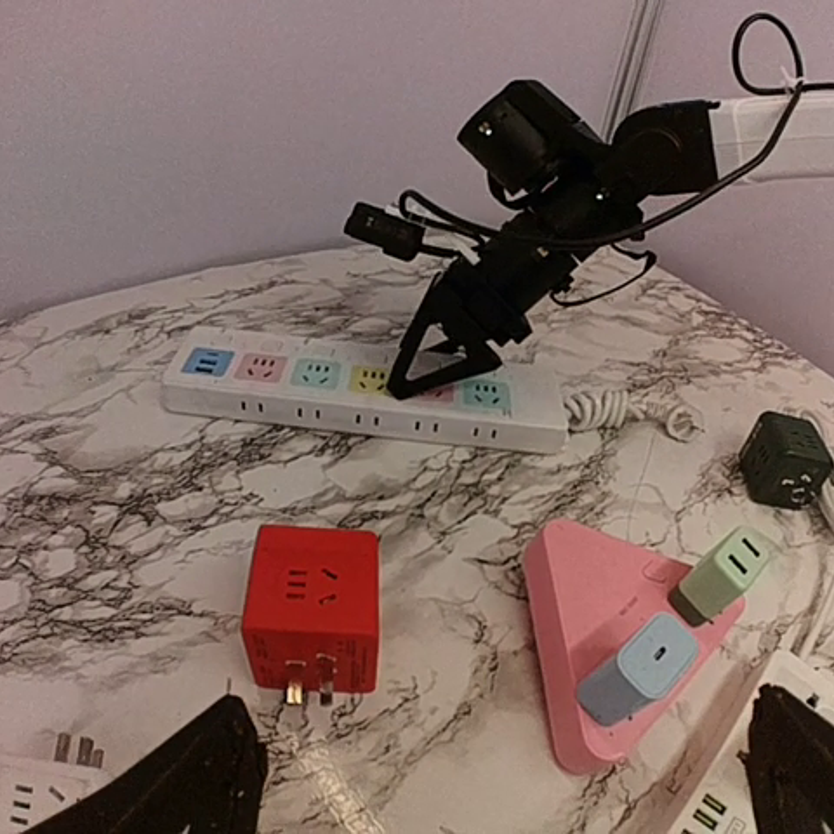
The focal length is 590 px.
What translation of the gripper, in its own frame, lands the fingertips on the long power strip at (716,807) in cm? Reply in plain English.
9.8 centimetres to the right, 15.9 centimetres down and 6.3 centimetres forward.
Quick one: is the long white socket strip at (237,374) leftward of the tool tip?
Yes
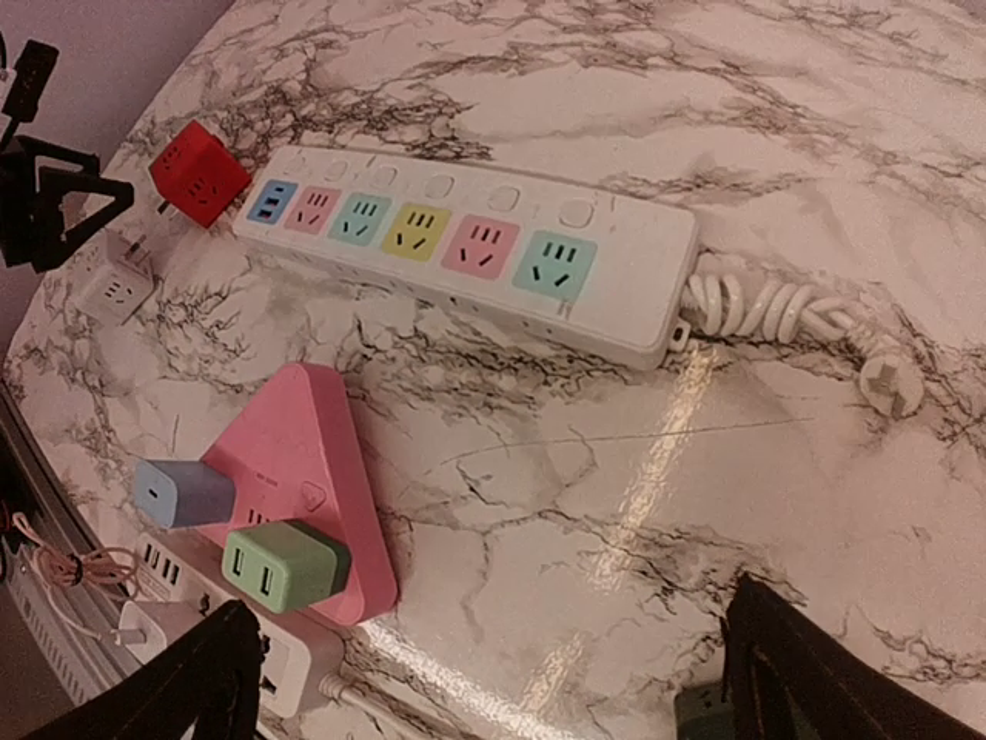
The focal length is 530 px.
What translation of the gripper, in its own frame, lands the fingertips on the white power strip at (576,265) in cm? Reply in plain English.
4.6 centimetres to the right, 2.2 centimetres up and 18.3 centimetres forward.
Quick one: is the plug at (288,566) leftward of the tool tip?
Yes
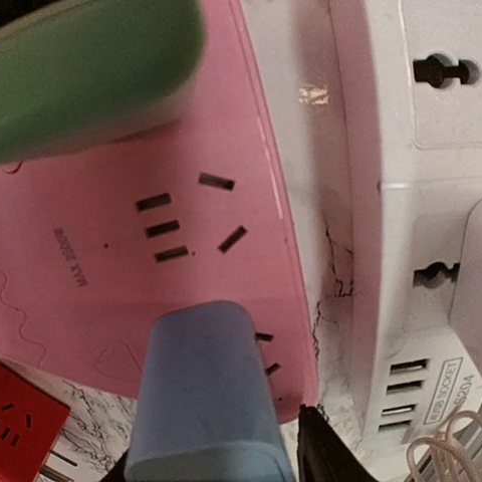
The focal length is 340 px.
What translation of the gripper, in its own frame, lands the fingertips on the long white socket strip at (444,75) in cm? Reply in plain English.
4.5 centimetres to the right, 9.7 centimetres up and 0.5 centimetres forward.
